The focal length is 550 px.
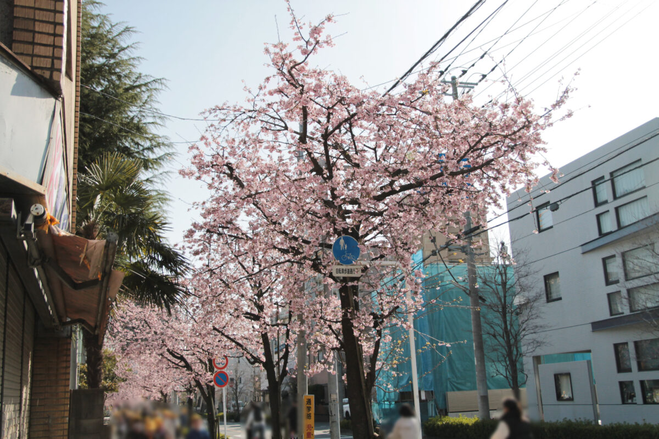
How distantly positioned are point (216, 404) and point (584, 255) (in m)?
19.6

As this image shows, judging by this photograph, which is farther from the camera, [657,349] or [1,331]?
[657,349]

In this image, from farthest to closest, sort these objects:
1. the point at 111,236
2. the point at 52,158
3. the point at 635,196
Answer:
the point at 635,196 → the point at 52,158 → the point at 111,236

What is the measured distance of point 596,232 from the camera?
2377 centimetres

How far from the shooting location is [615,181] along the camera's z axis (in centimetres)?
2284

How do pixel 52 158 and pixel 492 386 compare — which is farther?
pixel 492 386

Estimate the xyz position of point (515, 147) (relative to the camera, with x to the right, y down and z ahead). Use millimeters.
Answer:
(3408, -1324, 10078)

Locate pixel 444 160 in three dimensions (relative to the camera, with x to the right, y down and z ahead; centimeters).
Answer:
(211, -108, 1009)

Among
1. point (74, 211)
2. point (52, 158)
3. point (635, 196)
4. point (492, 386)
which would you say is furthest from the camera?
point (492, 386)

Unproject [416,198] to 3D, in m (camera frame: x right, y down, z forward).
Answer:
(1.71, -0.42, 10.83)

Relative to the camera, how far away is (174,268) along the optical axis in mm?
12312

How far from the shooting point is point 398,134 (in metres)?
11.0

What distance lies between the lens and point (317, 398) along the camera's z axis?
2093 inches

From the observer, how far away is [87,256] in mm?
5043

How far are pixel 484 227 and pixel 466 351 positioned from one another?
2168 cm

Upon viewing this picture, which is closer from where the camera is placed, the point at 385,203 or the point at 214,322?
the point at 385,203

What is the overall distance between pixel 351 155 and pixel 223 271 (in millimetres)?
5594

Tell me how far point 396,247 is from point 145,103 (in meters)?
11.6

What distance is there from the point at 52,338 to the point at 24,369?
6.23 ft

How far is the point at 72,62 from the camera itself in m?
9.05

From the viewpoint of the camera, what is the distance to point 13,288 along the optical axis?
6.91m

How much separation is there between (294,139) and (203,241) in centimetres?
379

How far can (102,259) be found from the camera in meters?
4.85
